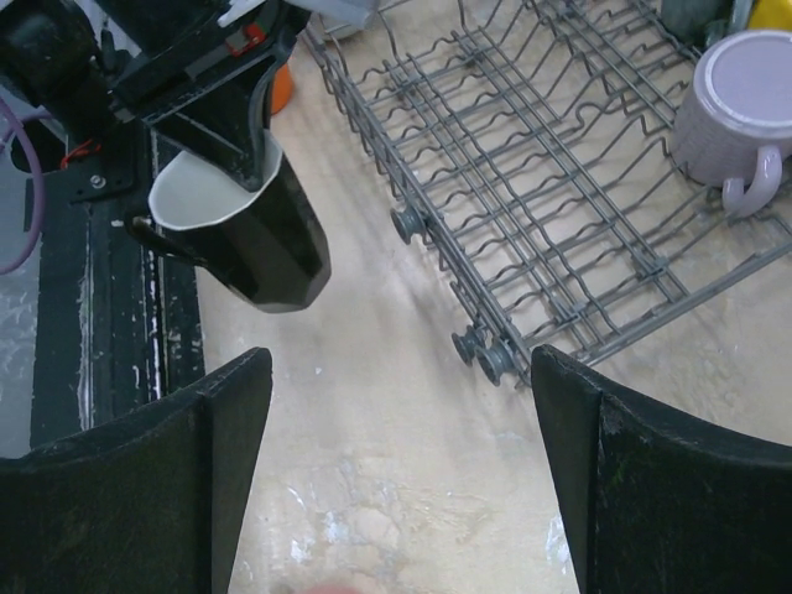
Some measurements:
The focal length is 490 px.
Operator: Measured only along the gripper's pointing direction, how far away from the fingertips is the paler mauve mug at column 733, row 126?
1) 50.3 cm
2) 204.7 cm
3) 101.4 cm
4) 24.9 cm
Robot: 4)
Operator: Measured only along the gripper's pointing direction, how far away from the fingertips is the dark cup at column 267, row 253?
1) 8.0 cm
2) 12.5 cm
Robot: 2)
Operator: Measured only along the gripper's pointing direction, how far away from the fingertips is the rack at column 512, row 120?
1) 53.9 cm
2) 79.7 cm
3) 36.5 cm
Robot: 3)
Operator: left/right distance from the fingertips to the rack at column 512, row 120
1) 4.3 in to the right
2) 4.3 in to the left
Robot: 1)
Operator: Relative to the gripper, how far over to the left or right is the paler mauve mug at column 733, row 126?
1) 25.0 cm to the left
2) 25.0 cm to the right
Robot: 2)
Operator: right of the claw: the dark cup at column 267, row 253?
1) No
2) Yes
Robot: 1)
